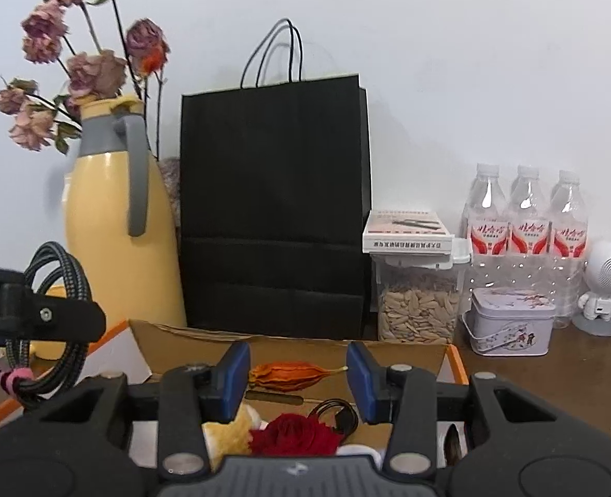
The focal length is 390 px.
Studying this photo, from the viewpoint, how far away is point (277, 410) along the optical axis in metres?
0.34

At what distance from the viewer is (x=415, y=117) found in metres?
0.52

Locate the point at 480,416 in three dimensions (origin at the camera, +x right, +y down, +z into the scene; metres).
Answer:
(0.038, 0.036, 0.072)

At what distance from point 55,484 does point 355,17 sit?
0.61m

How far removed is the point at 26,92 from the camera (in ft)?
1.61

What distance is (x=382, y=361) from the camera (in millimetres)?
328

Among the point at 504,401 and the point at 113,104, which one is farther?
the point at 113,104

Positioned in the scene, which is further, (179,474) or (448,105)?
(448,105)

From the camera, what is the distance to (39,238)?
2.500 ft

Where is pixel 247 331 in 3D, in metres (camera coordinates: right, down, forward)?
(-0.081, 0.114, 0.522)

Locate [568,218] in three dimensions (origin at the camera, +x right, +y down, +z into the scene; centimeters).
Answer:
(36.3, -4.3, 44.1)

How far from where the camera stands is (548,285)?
0.46 meters

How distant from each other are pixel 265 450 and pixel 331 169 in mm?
328

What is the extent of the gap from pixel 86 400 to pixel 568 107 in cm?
63.0

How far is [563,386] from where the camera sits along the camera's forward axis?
1.101ft

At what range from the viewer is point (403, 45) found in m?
0.50

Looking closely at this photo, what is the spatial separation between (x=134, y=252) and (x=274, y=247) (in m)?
0.18

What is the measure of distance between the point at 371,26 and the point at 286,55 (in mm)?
137

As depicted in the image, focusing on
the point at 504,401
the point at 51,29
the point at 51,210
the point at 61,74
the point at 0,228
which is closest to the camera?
the point at 504,401

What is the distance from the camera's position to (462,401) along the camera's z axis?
88 mm

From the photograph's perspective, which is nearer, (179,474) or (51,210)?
(179,474)

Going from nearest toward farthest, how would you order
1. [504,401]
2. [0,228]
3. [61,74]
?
[504,401]
[61,74]
[0,228]

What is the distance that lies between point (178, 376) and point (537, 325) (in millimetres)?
446
